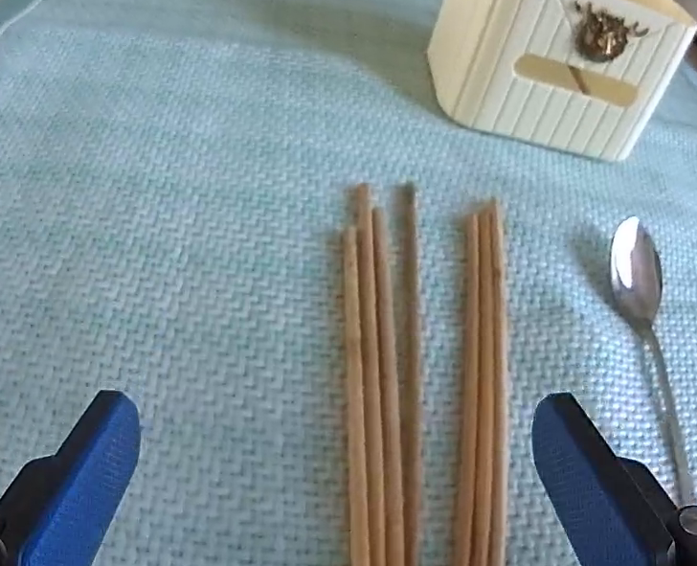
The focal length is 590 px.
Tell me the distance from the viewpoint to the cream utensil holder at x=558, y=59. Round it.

~35 cm

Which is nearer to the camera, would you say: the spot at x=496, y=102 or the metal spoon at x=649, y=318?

The metal spoon at x=649, y=318

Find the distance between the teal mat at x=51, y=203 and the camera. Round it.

~27 cm

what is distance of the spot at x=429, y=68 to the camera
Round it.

~44 cm

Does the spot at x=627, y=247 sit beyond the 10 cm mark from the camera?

Yes

